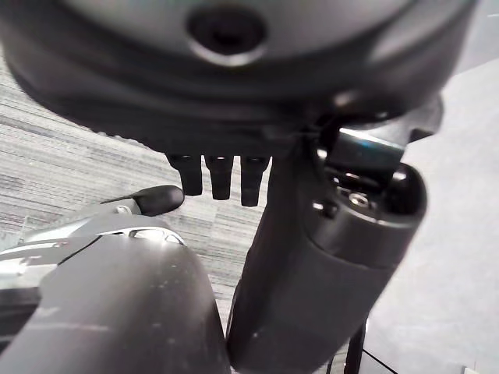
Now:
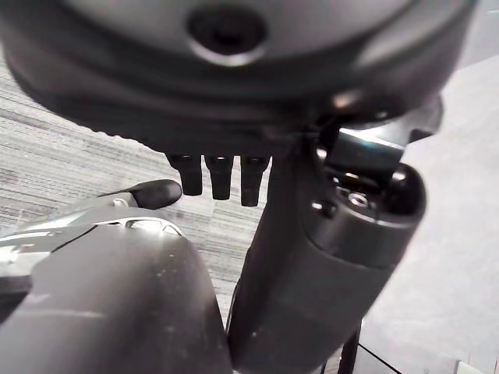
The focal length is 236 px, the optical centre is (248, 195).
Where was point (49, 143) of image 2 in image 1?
[54, 151]
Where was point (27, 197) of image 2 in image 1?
[32, 204]
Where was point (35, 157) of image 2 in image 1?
[40, 165]
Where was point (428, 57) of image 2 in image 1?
on the gripper
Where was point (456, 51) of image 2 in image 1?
on the gripper
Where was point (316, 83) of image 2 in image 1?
on the gripper
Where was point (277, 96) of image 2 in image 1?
on the gripper
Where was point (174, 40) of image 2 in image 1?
on the gripper
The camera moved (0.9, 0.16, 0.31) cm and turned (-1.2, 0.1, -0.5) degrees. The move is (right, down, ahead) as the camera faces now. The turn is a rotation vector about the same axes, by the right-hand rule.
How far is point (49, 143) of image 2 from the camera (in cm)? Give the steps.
In image 1: (54, 151)
Lens distortion: small
With the camera's turn undone = (54, 151) rotated by (1.2, -0.1, 0.5) degrees = (53, 144)
Parallax in x = 53 − 49 = 4 px, too small to triangulate
Depth ≈ 70.5 cm
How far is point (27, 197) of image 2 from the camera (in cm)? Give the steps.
In image 1: (32, 204)
Lens distortion: small
With the camera's turn undone = (32, 204) rotated by (1.2, -0.1, 0.5) degrees = (31, 197)
Parallax in x = 31 − 27 = 4 px, too small to triangulate
Depth ≈ 62.1 cm
